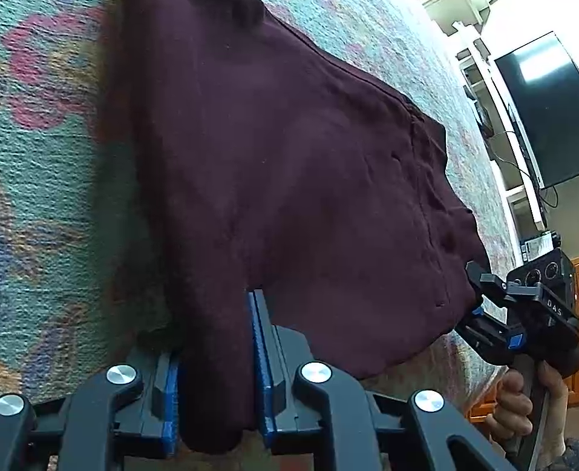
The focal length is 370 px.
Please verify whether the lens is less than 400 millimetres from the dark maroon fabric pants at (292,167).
Yes.
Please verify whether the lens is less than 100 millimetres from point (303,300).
No.
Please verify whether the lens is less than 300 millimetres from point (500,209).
No.
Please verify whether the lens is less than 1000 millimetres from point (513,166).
No.
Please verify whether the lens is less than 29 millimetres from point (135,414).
No.
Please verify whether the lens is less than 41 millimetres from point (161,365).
No.
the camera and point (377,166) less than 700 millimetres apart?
Yes.
